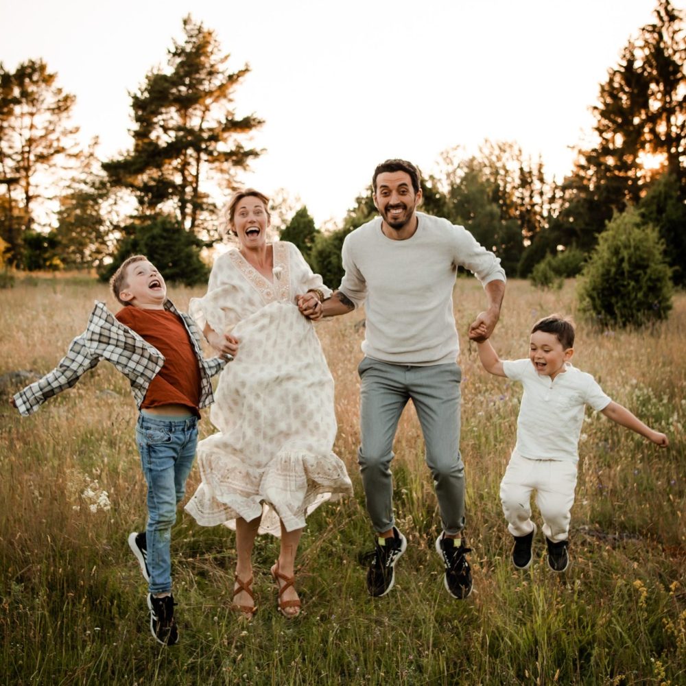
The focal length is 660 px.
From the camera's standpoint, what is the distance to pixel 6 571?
369 cm

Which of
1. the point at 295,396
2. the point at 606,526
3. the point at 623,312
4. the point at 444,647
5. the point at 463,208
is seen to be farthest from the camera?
the point at 463,208

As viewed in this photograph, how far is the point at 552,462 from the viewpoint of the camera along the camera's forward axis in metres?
3.57

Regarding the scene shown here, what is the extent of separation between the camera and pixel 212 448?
3777 mm

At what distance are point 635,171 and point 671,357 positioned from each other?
102 feet

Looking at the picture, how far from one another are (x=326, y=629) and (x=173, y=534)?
138cm

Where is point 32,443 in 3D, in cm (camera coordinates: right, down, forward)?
(-259, 84, 549)

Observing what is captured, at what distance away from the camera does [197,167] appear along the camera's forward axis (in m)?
29.9

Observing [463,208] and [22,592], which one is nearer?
[22,592]

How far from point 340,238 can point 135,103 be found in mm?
18196

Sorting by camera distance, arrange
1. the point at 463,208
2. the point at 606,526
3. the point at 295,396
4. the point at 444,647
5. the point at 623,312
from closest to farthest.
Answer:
the point at 444,647, the point at 295,396, the point at 606,526, the point at 623,312, the point at 463,208

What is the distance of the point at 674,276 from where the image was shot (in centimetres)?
2136

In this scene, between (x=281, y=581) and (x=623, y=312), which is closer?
(x=281, y=581)

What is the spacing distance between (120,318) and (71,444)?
2.52 metres

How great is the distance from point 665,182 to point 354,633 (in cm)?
2351

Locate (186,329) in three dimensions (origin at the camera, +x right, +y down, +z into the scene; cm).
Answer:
(-87, -7, 364)

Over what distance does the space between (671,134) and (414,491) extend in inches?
1361

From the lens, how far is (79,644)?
305 centimetres

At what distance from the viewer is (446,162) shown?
5656 cm

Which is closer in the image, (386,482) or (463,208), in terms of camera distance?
(386,482)

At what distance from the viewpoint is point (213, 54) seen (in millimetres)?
30328

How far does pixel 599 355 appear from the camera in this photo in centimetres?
833

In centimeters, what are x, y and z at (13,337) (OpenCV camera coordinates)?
(-505, -8, 1005)
